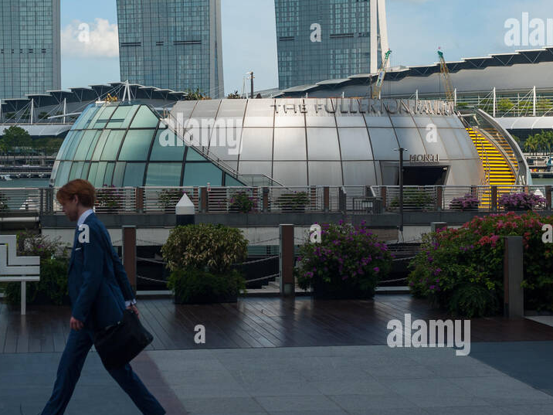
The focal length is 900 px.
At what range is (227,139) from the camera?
3513 cm

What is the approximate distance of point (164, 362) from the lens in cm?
1100

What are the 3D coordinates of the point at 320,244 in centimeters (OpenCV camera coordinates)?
(77, 64, 1589)

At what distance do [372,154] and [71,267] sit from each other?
2813 cm

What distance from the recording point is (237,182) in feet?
109

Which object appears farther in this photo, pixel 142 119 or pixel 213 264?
pixel 142 119

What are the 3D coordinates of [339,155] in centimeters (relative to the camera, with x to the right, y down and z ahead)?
(240, -199, 3490)

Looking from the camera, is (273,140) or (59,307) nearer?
(59,307)

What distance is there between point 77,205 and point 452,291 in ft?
27.1

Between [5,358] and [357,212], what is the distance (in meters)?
22.2

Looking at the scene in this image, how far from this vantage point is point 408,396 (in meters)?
9.54

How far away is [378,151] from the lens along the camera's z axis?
35.3 metres

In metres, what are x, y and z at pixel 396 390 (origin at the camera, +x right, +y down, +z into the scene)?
(1.26, 1.93, 9.76)

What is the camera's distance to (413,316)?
46.8 ft

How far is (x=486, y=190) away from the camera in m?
36.0

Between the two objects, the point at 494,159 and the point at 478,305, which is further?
the point at 494,159

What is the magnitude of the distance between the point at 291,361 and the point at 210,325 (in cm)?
261

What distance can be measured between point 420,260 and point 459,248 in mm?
1163

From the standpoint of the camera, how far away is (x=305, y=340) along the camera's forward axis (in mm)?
12521

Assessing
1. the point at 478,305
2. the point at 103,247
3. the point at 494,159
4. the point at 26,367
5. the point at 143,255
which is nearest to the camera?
the point at 103,247

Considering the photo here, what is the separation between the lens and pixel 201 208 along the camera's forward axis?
102 feet

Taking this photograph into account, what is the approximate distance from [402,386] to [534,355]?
95.4 inches

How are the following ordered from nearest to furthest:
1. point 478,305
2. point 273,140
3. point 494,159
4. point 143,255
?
point 478,305
point 143,255
point 273,140
point 494,159
